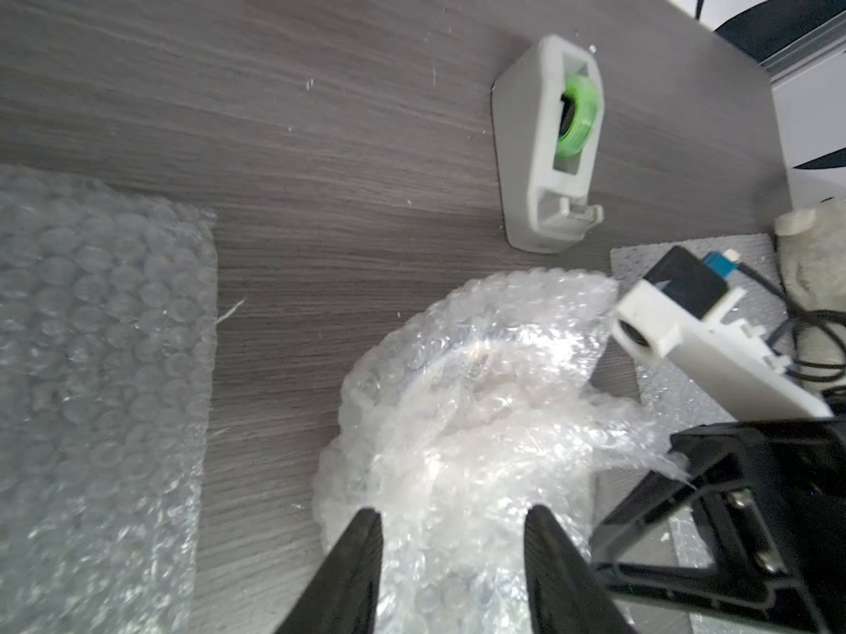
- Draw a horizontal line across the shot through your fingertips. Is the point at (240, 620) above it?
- No.
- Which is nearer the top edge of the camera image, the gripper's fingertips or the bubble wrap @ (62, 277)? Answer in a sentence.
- The bubble wrap @ (62, 277) is closer to the top edge than the gripper's fingertips.
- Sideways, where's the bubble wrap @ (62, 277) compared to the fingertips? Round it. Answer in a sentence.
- In the left-right direction, the bubble wrap @ (62, 277) is displaced from the claw by 5 in to the left.
